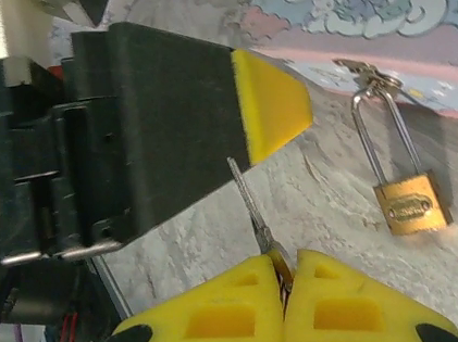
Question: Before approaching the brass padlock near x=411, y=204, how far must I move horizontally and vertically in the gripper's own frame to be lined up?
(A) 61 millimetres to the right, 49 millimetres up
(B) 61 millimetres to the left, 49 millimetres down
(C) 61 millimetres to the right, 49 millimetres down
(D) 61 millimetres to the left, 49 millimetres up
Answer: (C)

